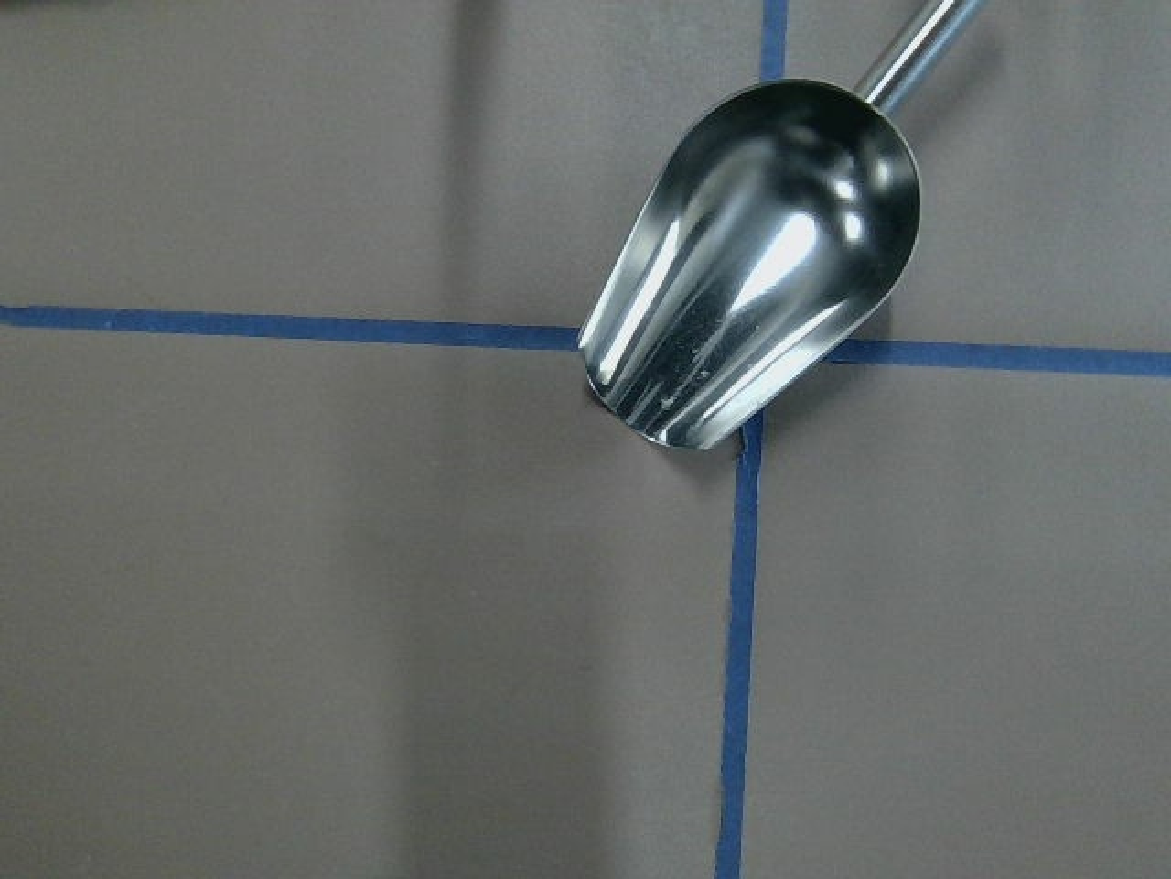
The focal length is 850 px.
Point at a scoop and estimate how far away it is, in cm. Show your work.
Location: (774, 233)
Edge pixels: (681, 142), (900, 268)
Size in the image = sqrt((900 - 681)^2 + (268 - 142)^2) = 253 px
True size ≈ 9.4 cm
Depth = focal length * true size / size in the image = 850 * 9.4 / 253 = 31.6 cm
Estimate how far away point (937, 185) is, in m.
0.347
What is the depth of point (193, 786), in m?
0.369
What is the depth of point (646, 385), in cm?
34.5
